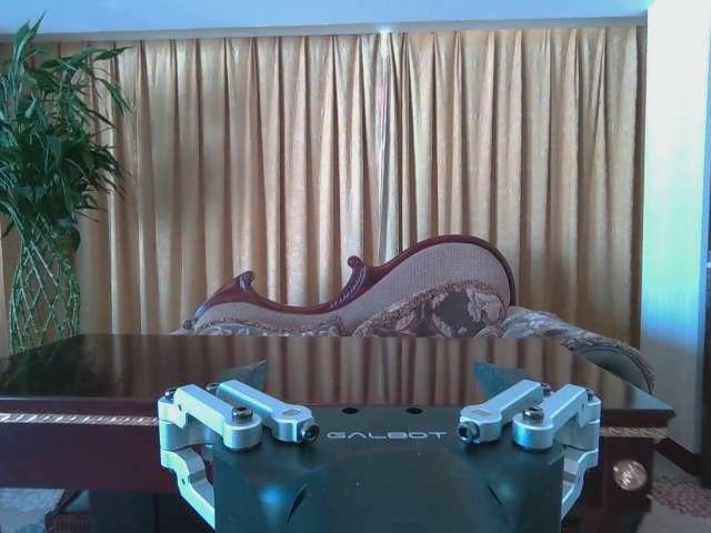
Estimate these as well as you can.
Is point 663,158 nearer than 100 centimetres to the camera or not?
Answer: no
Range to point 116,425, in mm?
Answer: Point 116,425 sits about 661 millimetres away.
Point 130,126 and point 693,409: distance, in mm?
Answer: approx 3440 millimetres
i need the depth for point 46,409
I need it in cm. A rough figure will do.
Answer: I'd estimate 67 centimetres.
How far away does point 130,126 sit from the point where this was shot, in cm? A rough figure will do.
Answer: I'd estimate 279 centimetres.
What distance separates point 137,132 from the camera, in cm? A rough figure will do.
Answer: It's roughly 279 centimetres from the lens.
